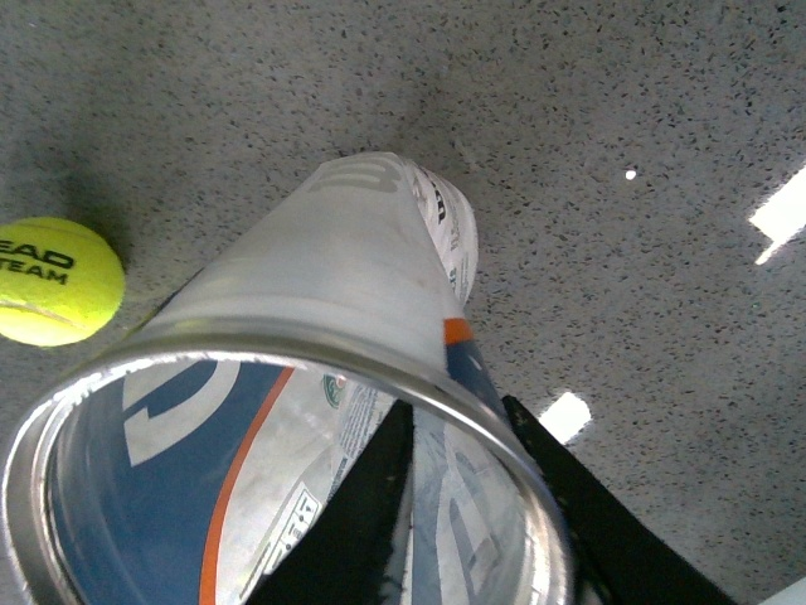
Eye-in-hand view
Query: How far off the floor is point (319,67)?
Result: 0.0 cm
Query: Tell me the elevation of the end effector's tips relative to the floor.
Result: 16.9 cm
